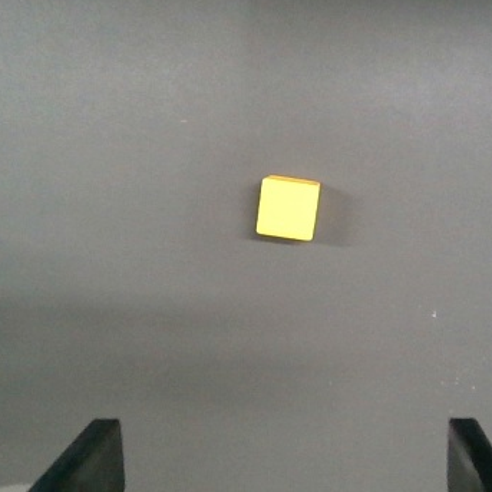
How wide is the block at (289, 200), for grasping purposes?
~5.0 cm
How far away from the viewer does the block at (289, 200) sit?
~49.7 cm
